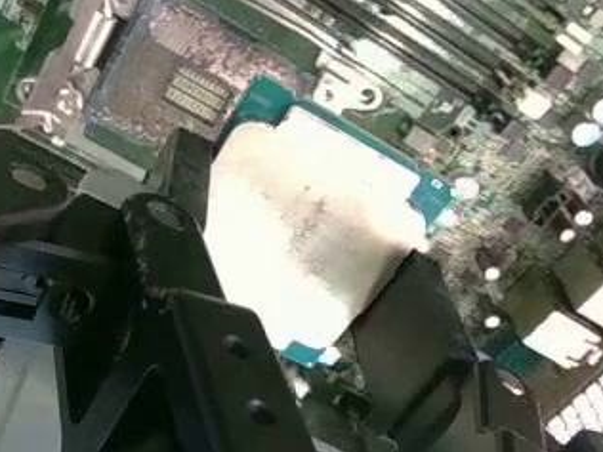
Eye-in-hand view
1. Distance of point (212, 277) relative to the cpu at (308, 224) (m)? Reply in plain English.
About 0.045m.
2. How far apart, point to point, are the socket at (184, 88) and point (588, 410) (m)? Reply in plain English.
Approximately 0.175m.
3. depth of point (327, 52)
I need it in m. Reply in plain English.
Somewhere near 0.241m.
4. I'd like the distance from the camera to the cpu at (308, 224). I need it in m. Reply in plain English.
I'd estimate 0.144m.
5. Which of the two, point (527, 130) or point (212, 277), is further from the camera? Reply in plain English.
The more distant is point (527, 130).
